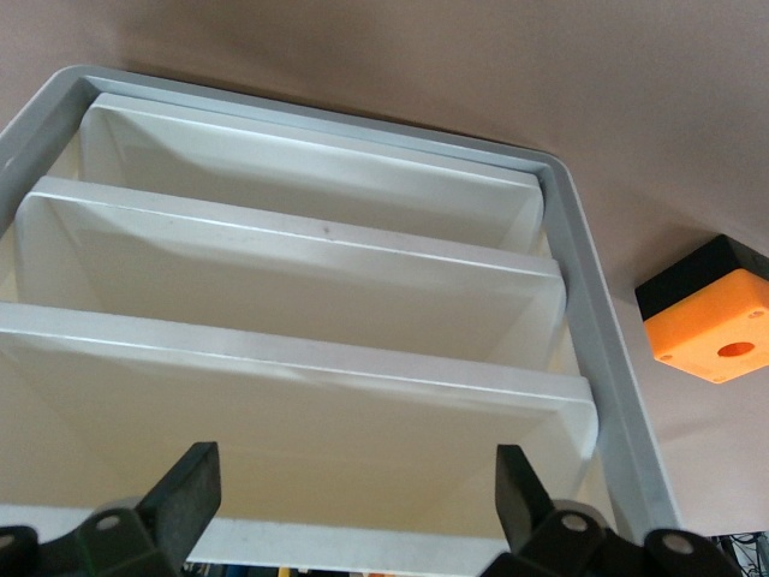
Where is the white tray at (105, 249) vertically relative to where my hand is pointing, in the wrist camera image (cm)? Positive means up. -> 7.8
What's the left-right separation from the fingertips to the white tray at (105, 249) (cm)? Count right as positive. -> -13.3
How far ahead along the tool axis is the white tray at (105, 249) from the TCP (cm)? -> 7.6
